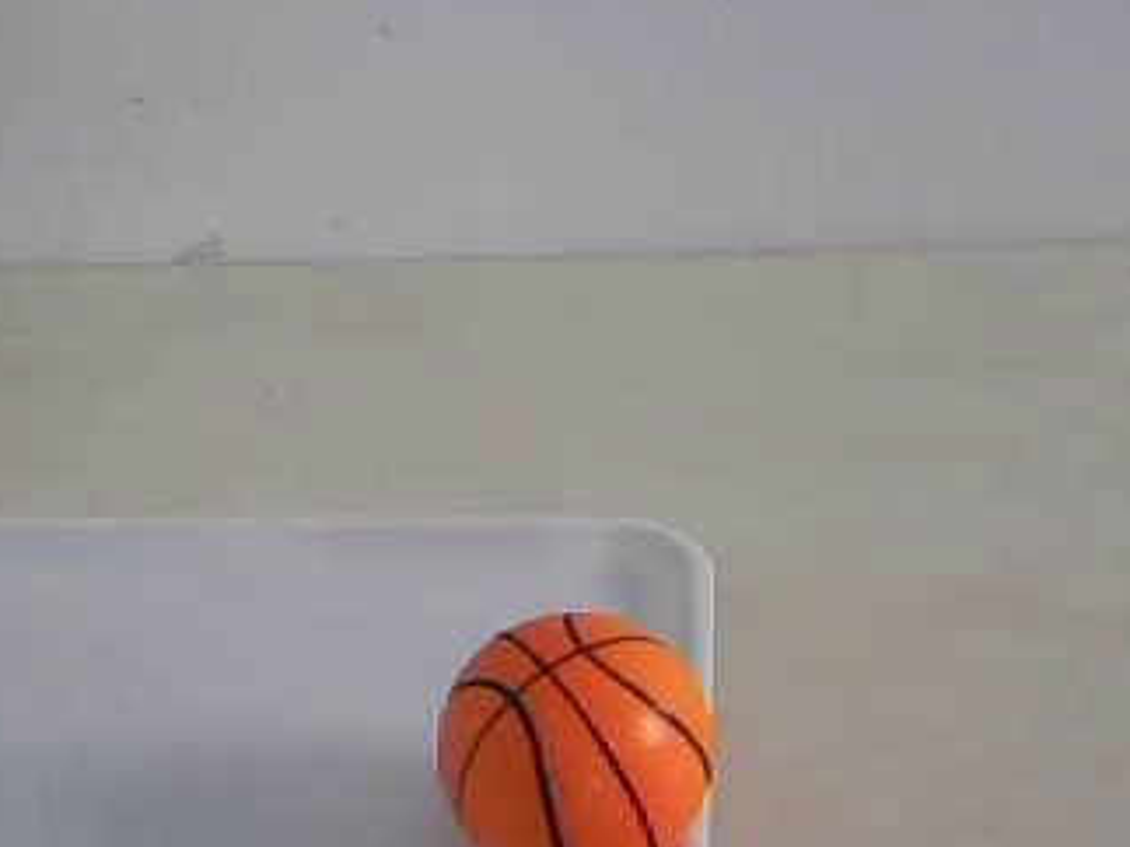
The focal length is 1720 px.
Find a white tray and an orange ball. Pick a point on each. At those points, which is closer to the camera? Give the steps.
White tray: at (33, 792), depth ≈ 42.6 cm
Orange ball: at (575, 750), depth ≈ 34.9 cm
Depths: 34.9 < 42.6
Closer to the camera: orange ball
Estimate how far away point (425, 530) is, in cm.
50.7
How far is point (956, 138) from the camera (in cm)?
63.5
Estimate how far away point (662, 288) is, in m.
0.64
